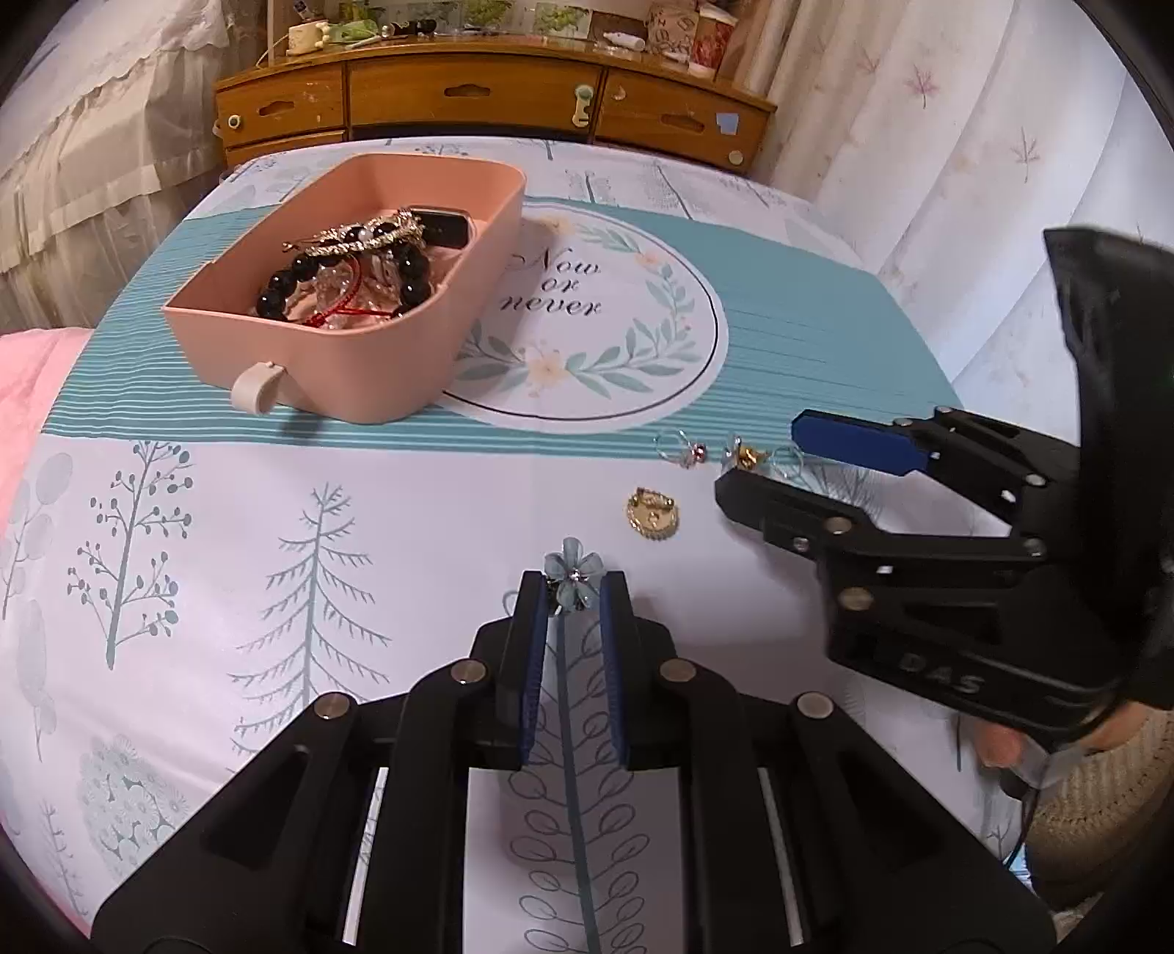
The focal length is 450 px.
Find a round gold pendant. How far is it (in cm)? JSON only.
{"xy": [654, 514], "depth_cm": 16.5}
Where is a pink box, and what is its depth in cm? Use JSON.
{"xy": [365, 376], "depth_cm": 14.6}
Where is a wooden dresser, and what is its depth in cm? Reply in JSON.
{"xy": [552, 87], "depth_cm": 62.1}
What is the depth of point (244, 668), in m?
0.110
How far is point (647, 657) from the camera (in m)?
0.085
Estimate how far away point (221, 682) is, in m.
0.104
